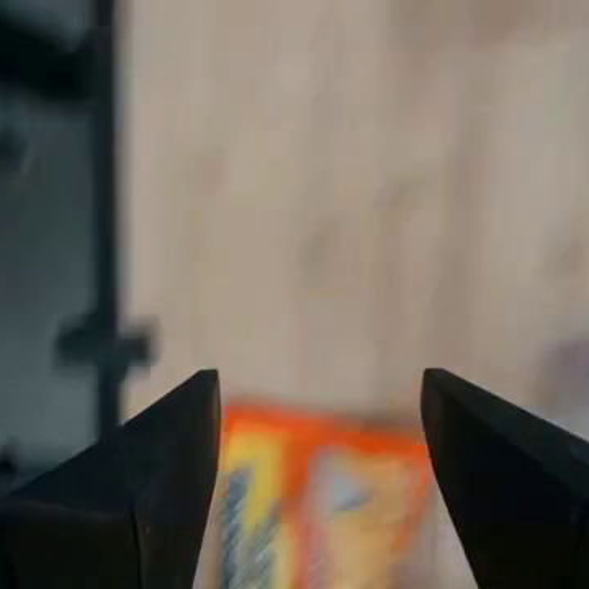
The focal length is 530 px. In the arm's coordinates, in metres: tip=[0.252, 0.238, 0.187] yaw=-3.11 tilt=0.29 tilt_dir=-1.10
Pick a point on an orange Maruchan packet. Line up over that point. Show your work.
Orange Maruchan packet: at (323, 475)
Where the gripper would land: (341, 297)
Offset right in the picture ≈ -0.009 m
Offset up in the picture ≈ -0.107 m
Picture right, in the arm's axes = (cos(yaw), sin(yaw)) = (cos(-3.11), sin(-3.11)) = (-1.000, -0.032)
Picture up, in the arm's axes = (-sin(yaw), cos(yaw)) = (0.032, -1.000)
Move = offset right × picture right + offset up × picture up = -0.009 × (-1.000, -0.032) + (-0.107) × (0.032, -1.000) = (0.006, 0.107) m
Target = tip + move = (0.252, 0.238) + (0.006, 0.107) = (0.258, 0.345) m
Length of the move = √(0.006² + 0.107²) = 0.107 m
Lined up already (within 0.02 m)? 0.107 ≥ 0.02, so no
